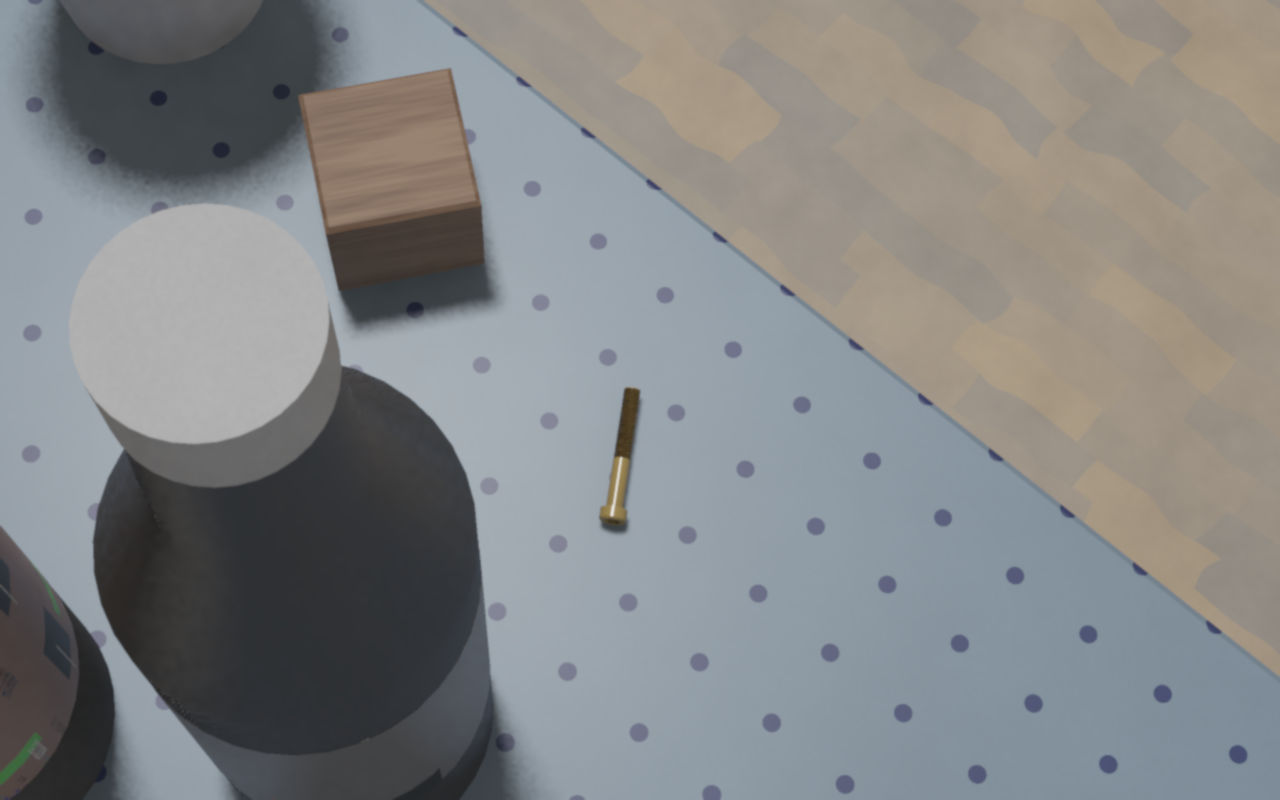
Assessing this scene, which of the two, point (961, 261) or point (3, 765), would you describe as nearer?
point (3, 765)

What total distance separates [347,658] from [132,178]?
0.223 m

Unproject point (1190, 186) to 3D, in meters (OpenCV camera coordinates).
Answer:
(0.359, -0.139, 1.412)

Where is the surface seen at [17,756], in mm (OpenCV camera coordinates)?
(-117, 67, 405)

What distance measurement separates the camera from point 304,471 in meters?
0.272

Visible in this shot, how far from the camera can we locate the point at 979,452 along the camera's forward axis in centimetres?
49.6

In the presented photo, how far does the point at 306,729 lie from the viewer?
333 mm

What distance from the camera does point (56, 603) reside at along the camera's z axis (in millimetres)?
421

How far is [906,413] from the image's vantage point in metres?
0.498

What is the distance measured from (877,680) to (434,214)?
0.141 metres

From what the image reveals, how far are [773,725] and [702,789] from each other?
0.021 metres

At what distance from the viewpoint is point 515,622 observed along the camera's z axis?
1.568 ft

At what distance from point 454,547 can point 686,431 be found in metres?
0.168

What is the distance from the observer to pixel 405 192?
0.473 meters

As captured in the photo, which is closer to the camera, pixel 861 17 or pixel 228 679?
pixel 228 679

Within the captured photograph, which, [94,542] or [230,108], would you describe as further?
[230,108]

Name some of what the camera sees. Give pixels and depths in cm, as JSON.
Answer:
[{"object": "bottle", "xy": [278, 522], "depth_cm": 28.1}]

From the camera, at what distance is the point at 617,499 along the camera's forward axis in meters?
0.483
